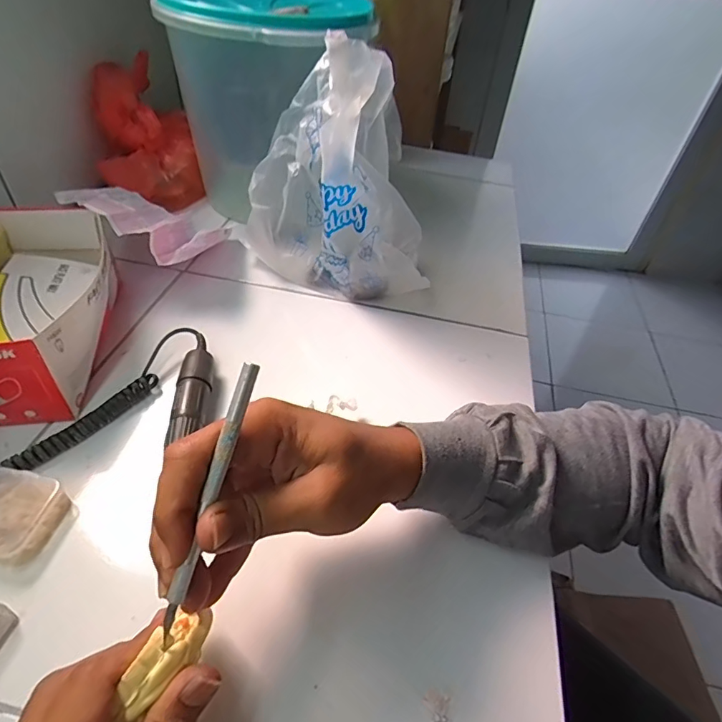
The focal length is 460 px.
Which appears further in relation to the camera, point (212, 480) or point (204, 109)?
point (204, 109)

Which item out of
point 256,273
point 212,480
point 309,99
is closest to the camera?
point 212,480

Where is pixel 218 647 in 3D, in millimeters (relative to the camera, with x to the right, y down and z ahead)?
(-86, 173, 279)

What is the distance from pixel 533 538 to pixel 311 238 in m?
0.380

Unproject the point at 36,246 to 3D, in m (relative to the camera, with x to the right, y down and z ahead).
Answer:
(-0.332, -0.117, 0.475)

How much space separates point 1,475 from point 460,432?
12.57 inches

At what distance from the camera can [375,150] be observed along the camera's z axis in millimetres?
500

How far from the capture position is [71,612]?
0.295 metres

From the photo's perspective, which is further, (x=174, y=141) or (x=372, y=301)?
(x=174, y=141)

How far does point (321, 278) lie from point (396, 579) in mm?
336

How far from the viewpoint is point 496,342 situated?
49.3cm

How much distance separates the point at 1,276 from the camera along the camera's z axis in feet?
1.407

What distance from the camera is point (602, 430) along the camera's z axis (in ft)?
1.101

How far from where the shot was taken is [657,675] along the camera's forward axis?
1000 mm

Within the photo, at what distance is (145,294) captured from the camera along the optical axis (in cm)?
51.9

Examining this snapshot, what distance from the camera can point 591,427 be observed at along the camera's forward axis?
1.103 feet

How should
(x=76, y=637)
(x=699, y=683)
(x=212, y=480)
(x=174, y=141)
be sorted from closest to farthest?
(x=212, y=480) → (x=76, y=637) → (x=174, y=141) → (x=699, y=683)

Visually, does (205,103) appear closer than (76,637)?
No

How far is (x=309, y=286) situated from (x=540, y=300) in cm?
167.3

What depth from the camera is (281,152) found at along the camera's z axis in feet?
1.620

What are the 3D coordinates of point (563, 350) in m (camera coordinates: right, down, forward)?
(0.772, -0.040, 1.771)

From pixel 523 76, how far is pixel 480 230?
118.7 cm

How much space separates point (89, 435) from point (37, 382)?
0.055 metres
